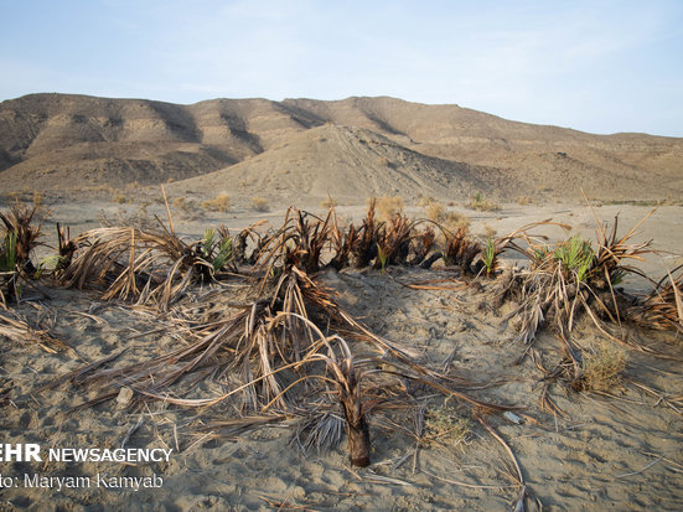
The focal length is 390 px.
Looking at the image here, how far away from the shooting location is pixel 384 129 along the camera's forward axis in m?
68.9

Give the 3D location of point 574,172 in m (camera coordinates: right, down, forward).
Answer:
(20.86, -7.46, 36.10)

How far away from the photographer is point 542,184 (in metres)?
33.7

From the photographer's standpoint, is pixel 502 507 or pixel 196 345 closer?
pixel 502 507

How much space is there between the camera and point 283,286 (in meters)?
2.71

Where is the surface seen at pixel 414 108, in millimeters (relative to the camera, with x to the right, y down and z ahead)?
(14242, -28918, 77441)

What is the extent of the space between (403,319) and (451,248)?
1353 mm

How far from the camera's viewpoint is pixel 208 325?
8.56ft

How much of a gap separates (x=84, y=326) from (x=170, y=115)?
66.6 metres

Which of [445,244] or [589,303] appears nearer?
[589,303]

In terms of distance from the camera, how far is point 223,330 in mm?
2468

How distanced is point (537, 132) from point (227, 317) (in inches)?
2884

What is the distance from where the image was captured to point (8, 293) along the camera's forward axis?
2.69 meters

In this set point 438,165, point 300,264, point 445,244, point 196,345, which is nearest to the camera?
point 196,345

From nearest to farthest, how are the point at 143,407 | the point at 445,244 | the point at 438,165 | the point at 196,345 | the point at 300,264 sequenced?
the point at 143,407, the point at 196,345, the point at 300,264, the point at 445,244, the point at 438,165

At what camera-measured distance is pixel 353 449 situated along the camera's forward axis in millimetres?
1790

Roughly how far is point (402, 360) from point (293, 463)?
980mm

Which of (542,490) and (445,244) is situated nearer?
(542,490)

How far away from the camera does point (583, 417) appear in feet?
7.50

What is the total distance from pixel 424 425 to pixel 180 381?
1.40 m

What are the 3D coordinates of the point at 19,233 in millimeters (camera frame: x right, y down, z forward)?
(-2495, -173, 2925)

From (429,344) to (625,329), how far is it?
1.59 metres

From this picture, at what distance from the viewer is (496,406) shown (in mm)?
2243
